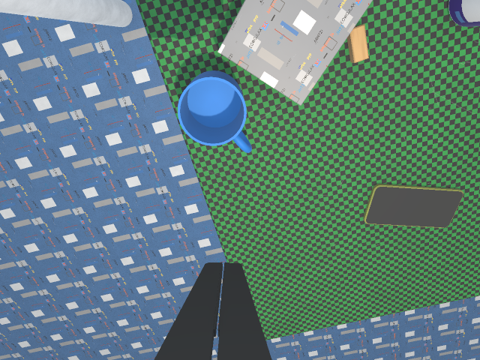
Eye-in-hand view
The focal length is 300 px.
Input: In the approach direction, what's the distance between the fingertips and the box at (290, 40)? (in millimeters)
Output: 278 millimetres
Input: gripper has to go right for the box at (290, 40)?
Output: yes
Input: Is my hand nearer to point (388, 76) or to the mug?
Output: the mug
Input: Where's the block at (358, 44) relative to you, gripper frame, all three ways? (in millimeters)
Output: 154 millimetres right / 84 millimetres up / 321 millimetres forward
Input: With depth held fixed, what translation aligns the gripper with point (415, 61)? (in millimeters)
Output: 243 millimetres right / 62 millimetres up
